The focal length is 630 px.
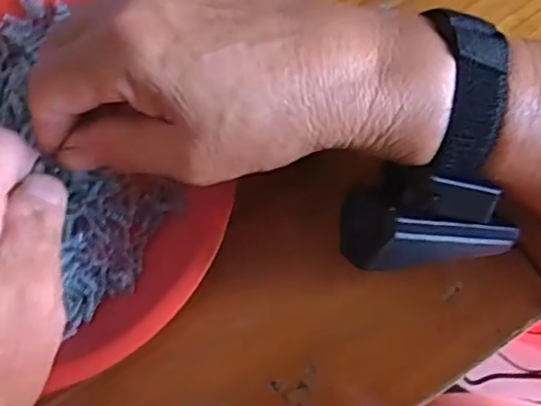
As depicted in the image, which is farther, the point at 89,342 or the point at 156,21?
the point at 89,342

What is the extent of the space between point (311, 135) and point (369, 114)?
0.069 ft

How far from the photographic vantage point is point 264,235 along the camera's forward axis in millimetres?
304

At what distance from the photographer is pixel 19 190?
0.238 metres

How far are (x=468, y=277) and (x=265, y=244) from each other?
98 millimetres

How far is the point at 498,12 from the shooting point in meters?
0.335

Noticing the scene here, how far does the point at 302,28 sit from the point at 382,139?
48 millimetres

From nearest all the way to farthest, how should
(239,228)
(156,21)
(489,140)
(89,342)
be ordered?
(156,21)
(489,140)
(89,342)
(239,228)

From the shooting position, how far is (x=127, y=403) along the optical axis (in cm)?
28.7

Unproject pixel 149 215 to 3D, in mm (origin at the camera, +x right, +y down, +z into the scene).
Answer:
(-57, 6, 302)

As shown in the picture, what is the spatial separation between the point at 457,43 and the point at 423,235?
0.071m

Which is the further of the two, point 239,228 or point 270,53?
point 239,228

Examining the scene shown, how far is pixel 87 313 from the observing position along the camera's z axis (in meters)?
0.285

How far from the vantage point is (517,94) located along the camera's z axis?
0.225 metres

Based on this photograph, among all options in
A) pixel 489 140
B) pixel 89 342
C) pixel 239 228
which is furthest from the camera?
pixel 239 228

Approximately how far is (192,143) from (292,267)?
0.107 meters

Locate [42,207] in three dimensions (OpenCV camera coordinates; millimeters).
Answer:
(-83, 2, 234)

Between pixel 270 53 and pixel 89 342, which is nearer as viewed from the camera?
pixel 270 53

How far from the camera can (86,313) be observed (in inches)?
11.22

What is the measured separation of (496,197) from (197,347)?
0.149m

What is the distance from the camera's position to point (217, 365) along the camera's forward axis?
0.291 m

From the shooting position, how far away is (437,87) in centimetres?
21.7

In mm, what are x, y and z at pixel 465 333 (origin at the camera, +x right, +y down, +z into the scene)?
(91, 61, 294)
